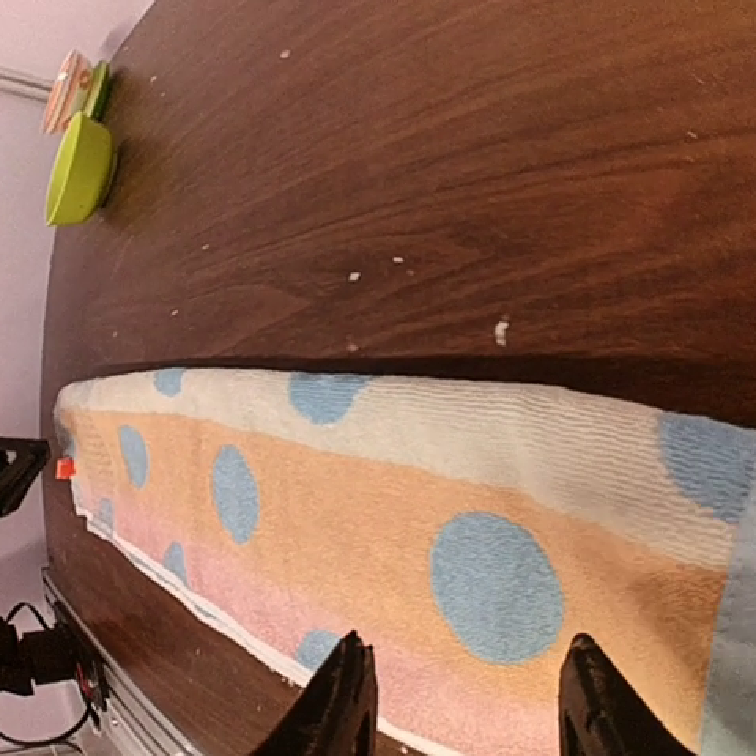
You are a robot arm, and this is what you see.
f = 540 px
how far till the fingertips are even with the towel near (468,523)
approximately 50 mm

